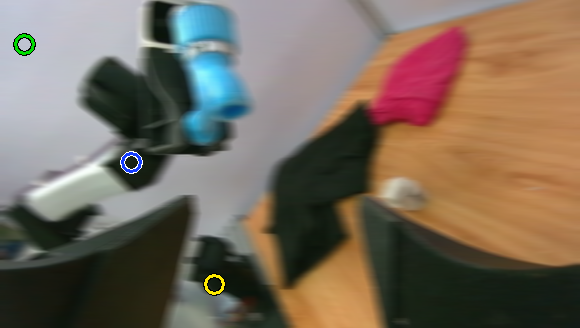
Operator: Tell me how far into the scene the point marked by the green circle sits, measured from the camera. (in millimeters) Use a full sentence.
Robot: In camera coordinates, the point marked by the green circle has a depth of 642 mm.
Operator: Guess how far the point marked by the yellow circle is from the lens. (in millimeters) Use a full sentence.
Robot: The point marked by the yellow circle appears at a camera distance of 532 mm.
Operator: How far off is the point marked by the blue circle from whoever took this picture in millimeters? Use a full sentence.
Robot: The distance from the camera to the point marked by the blue circle is 378 mm.
